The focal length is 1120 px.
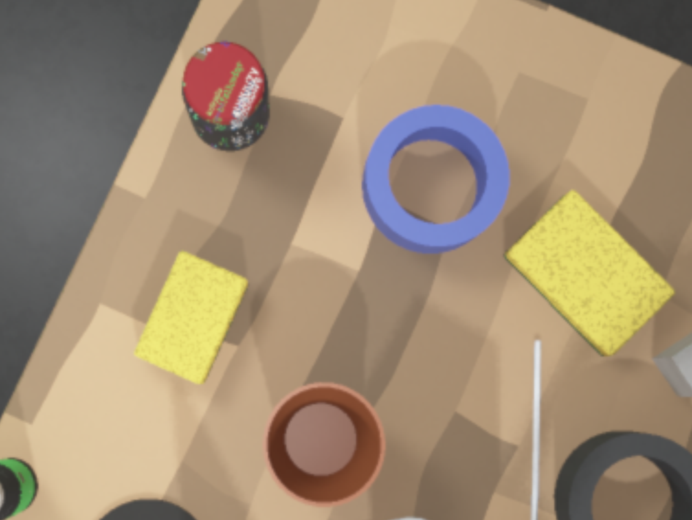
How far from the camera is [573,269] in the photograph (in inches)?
34.86

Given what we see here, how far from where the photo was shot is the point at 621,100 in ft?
3.044

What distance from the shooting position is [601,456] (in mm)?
847

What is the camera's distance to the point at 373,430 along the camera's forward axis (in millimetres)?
825

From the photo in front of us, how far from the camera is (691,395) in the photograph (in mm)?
871

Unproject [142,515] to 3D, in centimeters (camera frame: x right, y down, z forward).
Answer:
(-15.9, 19.8, 86.7)

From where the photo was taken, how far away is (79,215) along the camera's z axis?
1.627m

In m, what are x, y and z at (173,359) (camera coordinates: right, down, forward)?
(-0.133, 0.076, 0.855)

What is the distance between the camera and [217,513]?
34.42 inches

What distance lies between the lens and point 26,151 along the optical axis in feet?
5.357

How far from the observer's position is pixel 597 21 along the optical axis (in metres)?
1.700

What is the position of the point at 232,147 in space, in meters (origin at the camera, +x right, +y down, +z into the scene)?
(-0.091, -0.089, 0.887)
